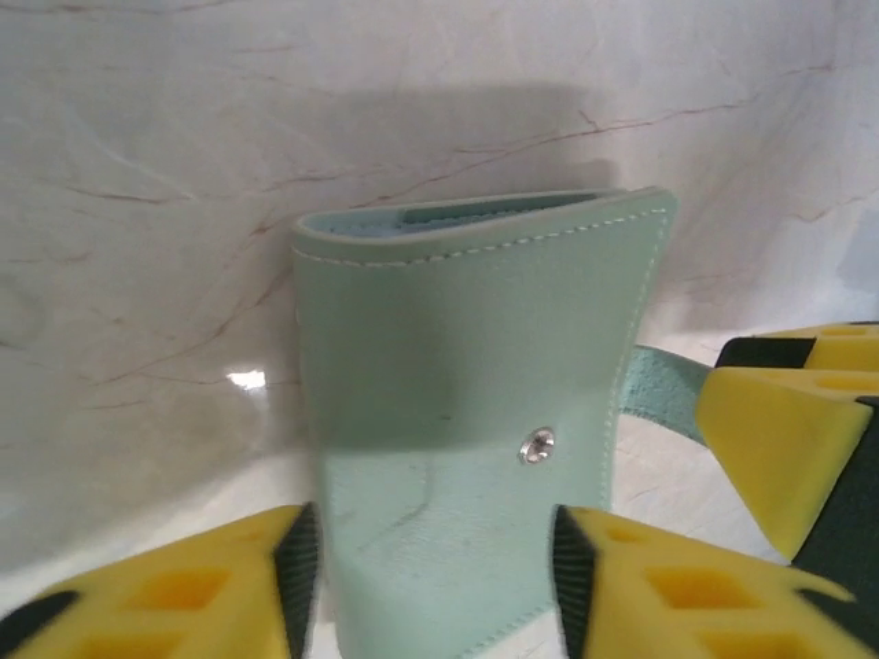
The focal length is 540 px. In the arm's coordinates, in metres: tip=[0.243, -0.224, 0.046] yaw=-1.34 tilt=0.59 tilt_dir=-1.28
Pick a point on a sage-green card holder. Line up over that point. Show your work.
Sage-green card holder: pixel (469, 371)
Going straight down, the gripper lands at: (397, 492)
Gap right in the picture ≈ 0.012 m
Gap up in the picture ≈ 0.025 m
Picture right, in the arm's axes = (cos(yaw), sin(yaw)) = (cos(-1.34), sin(-1.34)) = (0.229, -0.973)
Picture up, in the arm's axes = (-sin(yaw), cos(yaw)) = (0.973, 0.229)
Move = gap right · picture right + gap up · picture up = 0.012 · (0.229, -0.973) + 0.025 · (0.973, 0.229) = (0.027, -0.006) m
New position = tip + move = (0.243, -0.224) + (0.027, -0.006) = (0.270, -0.230) m
Distance to move = √(0.027² + (-0.006)²) = 0.028 m
Already lined up (within 0.02 m)? 0.028 ≥ 0.02, so no
